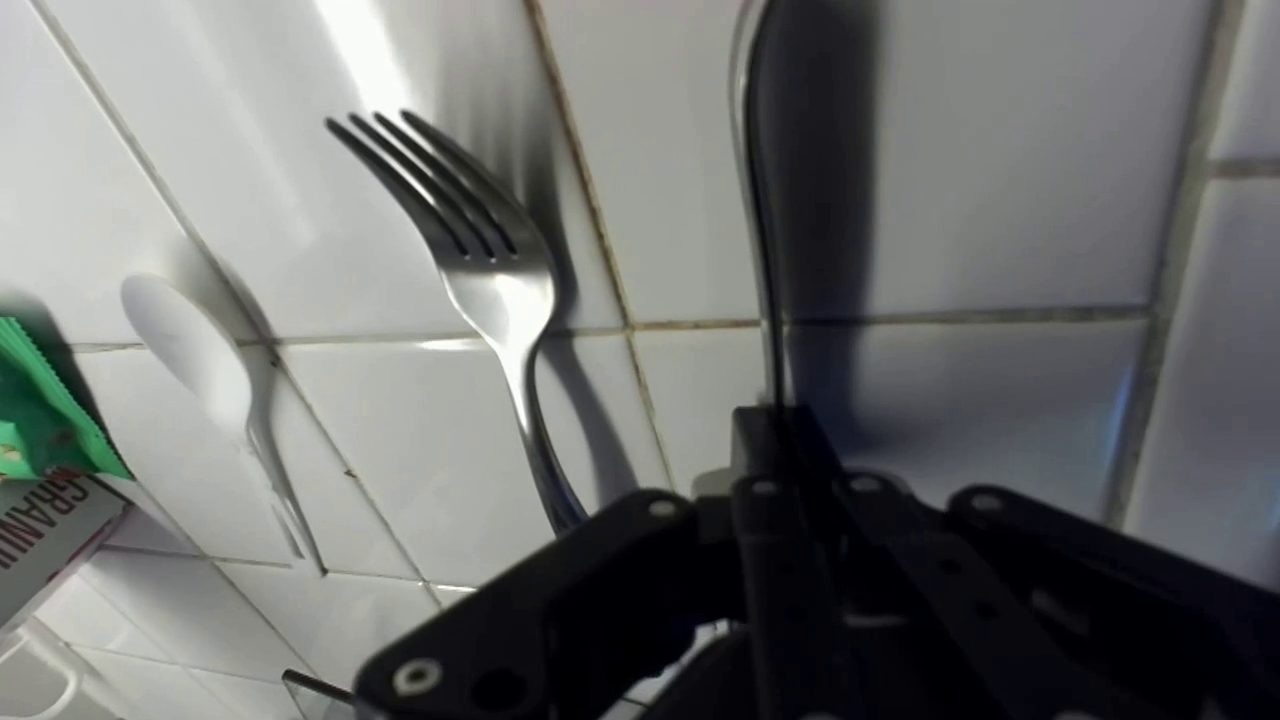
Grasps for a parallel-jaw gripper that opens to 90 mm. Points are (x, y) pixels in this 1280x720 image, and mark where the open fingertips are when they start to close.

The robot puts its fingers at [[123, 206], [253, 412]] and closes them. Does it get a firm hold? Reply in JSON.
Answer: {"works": false, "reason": "finger_hits_object"}

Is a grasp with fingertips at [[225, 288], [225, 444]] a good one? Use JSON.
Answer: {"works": false, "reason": "slips"}

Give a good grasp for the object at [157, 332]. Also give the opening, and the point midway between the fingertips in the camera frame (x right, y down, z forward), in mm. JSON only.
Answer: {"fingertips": [[120, 345], [326, 381]], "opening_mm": 74, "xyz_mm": [-125, -1, 215]}

